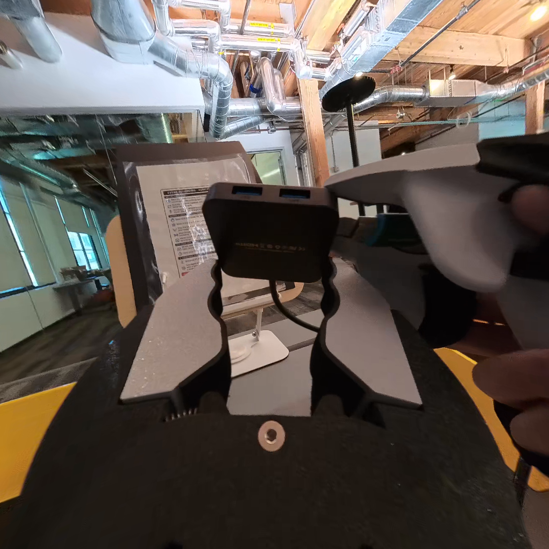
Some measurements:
1. Identify the one closer to the camera: the spot at 474,145 or the spot at 45,109.
spot at 474,145
2. Compute the depth of the spot at 93,137 in camera coordinates. [feet] Just the number.
11.3
3. Guess how far the spot at 481,99 is from the lens. [feet] Just the number.
13.9
